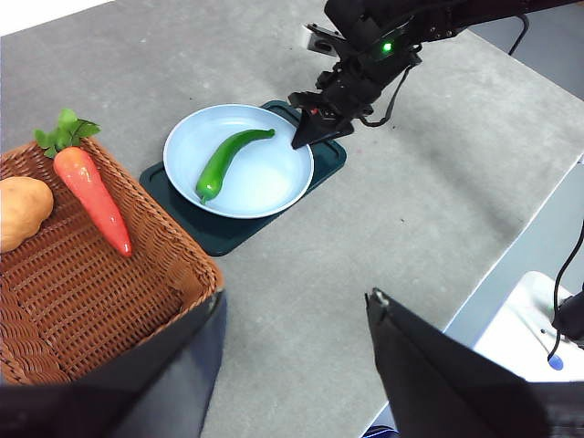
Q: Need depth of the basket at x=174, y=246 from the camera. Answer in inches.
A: Roughly 17.4 inches.
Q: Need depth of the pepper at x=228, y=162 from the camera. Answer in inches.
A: Roughly 22.1 inches.
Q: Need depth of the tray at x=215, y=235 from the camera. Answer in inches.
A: Roughly 20.2 inches.
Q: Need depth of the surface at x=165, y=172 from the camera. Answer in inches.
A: Roughly 21.9 inches.
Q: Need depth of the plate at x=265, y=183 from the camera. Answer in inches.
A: Roughly 22.6 inches.
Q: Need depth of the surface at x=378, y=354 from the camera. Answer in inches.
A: Roughly 4.8 inches.
